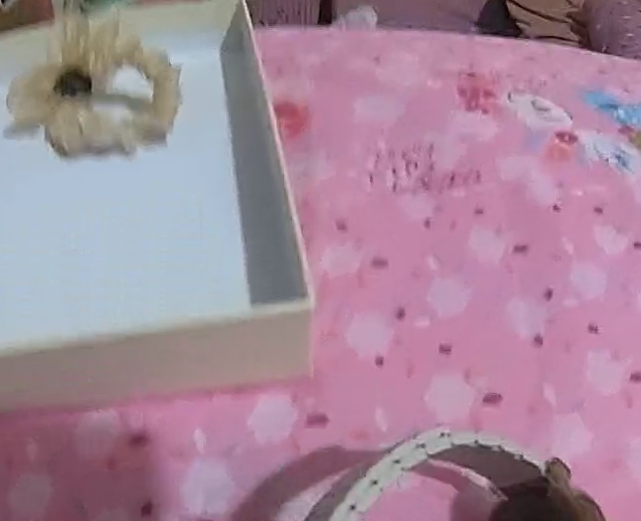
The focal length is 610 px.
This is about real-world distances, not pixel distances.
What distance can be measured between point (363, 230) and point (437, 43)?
0.188 m

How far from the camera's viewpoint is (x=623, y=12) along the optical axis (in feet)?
2.719

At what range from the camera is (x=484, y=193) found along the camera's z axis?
0.239 meters

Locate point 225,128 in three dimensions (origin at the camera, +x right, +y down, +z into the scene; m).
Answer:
(-0.044, -0.063, 0.282)

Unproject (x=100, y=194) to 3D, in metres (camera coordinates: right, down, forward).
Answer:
(-0.092, -0.031, 0.248)

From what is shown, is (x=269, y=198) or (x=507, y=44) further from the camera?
(x=507, y=44)

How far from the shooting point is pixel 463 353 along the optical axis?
7.39 inches

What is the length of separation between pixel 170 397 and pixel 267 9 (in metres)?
0.999

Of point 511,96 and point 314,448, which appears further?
point 511,96

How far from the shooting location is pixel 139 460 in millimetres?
162

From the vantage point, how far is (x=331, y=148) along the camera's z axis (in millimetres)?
262

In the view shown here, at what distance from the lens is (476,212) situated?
23.1cm

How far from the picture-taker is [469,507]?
15.2cm

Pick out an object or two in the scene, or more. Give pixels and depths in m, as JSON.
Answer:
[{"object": "white strap", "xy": [351, 515], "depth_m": 0.100}]

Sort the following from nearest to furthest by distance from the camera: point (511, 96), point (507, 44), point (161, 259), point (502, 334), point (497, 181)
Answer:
point (502, 334)
point (161, 259)
point (497, 181)
point (511, 96)
point (507, 44)

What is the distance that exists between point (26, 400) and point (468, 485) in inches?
5.18

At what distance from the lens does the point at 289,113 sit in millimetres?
284

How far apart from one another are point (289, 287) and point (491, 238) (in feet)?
0.273
